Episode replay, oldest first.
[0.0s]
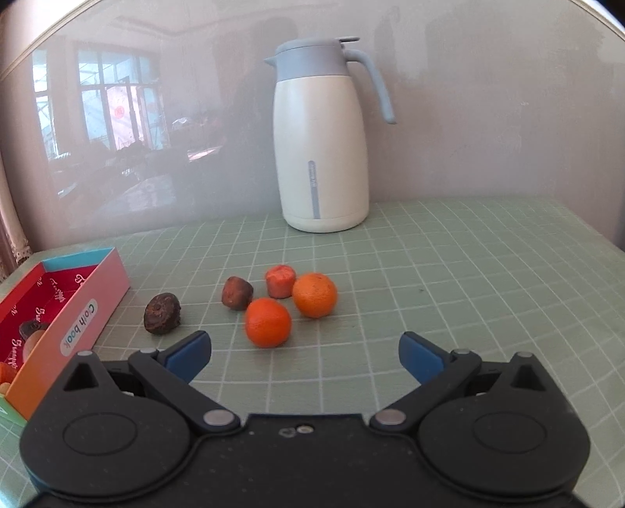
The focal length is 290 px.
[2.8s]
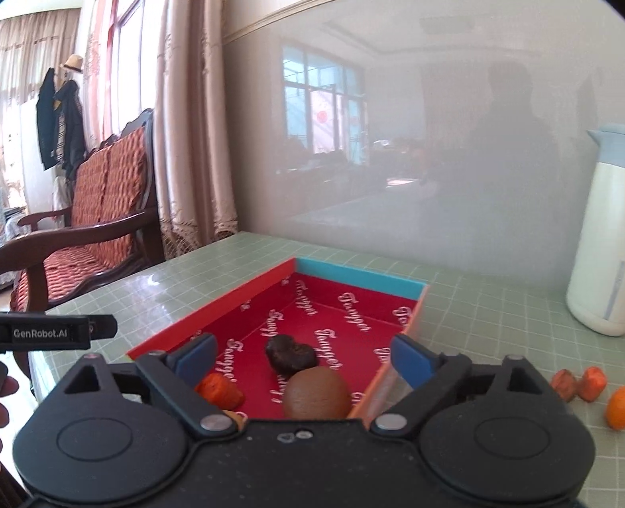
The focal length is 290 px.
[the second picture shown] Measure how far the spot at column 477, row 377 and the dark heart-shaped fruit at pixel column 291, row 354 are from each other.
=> Best guess: 182 mm.
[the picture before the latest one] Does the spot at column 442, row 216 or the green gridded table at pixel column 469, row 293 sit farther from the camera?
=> The spot at column 442, row 216 sits farther back.
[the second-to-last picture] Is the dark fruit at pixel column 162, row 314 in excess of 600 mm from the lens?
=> No
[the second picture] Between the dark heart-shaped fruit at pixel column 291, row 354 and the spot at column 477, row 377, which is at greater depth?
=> The dark heart-shaped fruit at pixel column 291, row 354 is deeper.
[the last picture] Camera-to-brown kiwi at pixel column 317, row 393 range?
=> 179 mm or so.
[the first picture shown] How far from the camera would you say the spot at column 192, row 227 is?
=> It's roughly 467 mm from the lens.
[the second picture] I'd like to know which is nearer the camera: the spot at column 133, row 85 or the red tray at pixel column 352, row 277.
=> The red tray at pixel column 352, row 277 is nearer.
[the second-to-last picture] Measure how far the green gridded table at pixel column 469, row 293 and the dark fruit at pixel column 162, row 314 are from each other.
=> Around 294 mm, point to point.
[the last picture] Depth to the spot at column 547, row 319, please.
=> Estimated at 293 mm.
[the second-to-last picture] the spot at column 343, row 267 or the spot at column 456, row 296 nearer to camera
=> That would be the spot at column 456, row 296.
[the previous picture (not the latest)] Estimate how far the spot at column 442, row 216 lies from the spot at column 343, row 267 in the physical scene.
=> It's about 202 mm.
